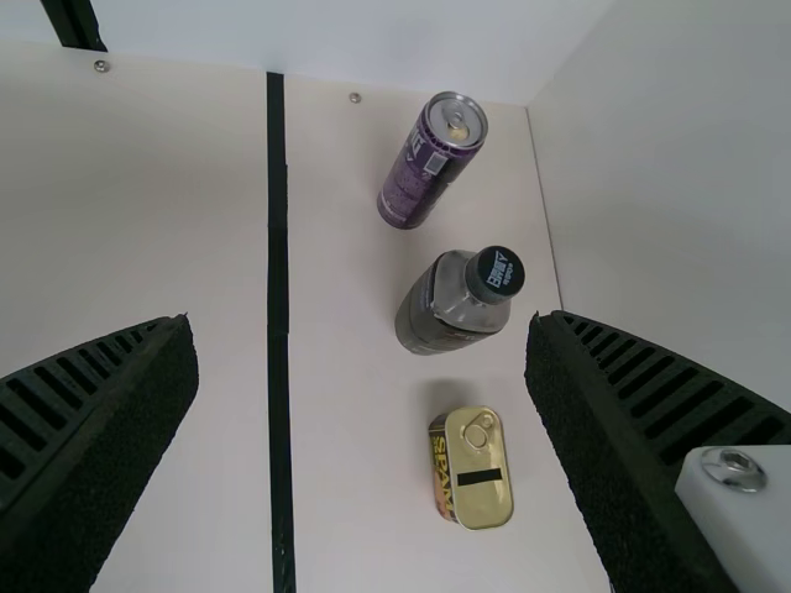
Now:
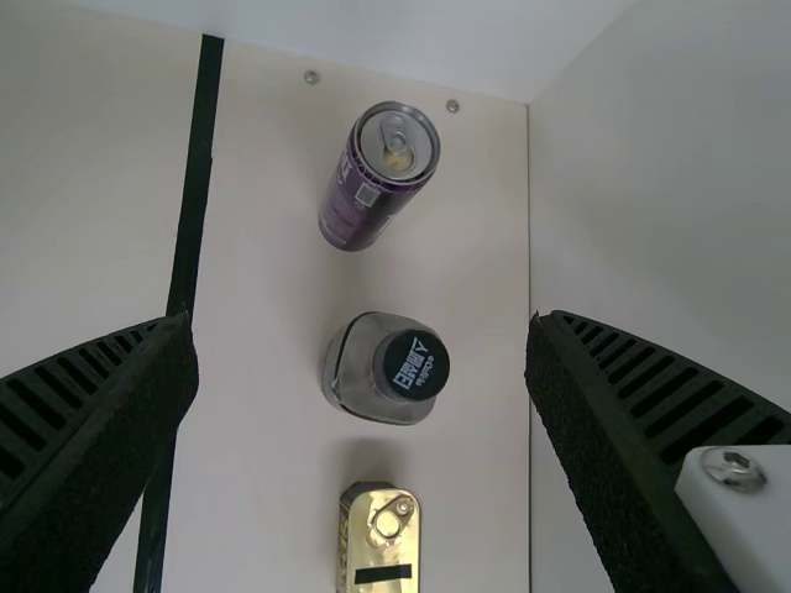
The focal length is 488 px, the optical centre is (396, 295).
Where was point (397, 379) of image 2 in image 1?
[489, 281]
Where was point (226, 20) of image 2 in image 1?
[288, 58]
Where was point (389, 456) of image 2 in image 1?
[463, 392]
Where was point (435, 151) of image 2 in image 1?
[484, 126]
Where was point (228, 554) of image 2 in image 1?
[343, 482]
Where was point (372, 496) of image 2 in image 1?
[460, 413]
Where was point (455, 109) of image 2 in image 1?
hidden
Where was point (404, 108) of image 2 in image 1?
[458, 96]
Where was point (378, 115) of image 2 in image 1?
[440, 102]
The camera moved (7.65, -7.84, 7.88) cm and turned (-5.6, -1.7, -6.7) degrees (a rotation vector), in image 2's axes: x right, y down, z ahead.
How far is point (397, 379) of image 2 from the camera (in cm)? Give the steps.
Same point in image 1: (489, 281)
Lens distortion: small
Without the rotation = (489, 281) rotated by (5.6, 1.7, 6.7) degrees = (509, 245)
Disparity in y = 245 - 379 = -134 px
Pixels from centre = 245 - 295 = -50 px
Depth = (focal length * move down - pixels from centre * move ahead) / disparity = (488 * (-7.84) - (-50) * 7.88) / (-134) = (-3825.92 - (-394)) / (-134) = -3431.92 / (-134) = 25.6 cm
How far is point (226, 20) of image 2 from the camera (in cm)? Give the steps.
Same point in image 1: (288, 58)
Lens distortion: small
Without the rotation = (288, 58) rotated by (5.6, 1.7, 6.7) degrees = (330, -13)
Disparity in x = 330 - 226 = 104 px
Pixels from centre = 330 - 396 = -66 px
Depth = (focal length * move right - pixels from centre * move ahead) / disparity = (488 * 7.65 - (-66) * 7.88) / 104 = (3733.2 - (-520.08)) / 104 = 4253.28 / 104 = 40.9 cm
